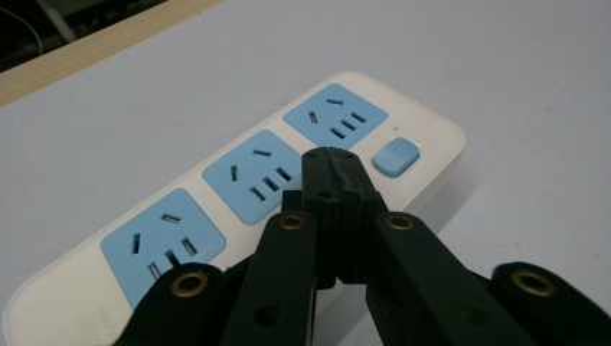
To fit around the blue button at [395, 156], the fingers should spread 1.2cm.
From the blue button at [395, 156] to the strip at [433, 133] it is 2.1cm.
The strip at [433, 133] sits 12.6cm from the camera.
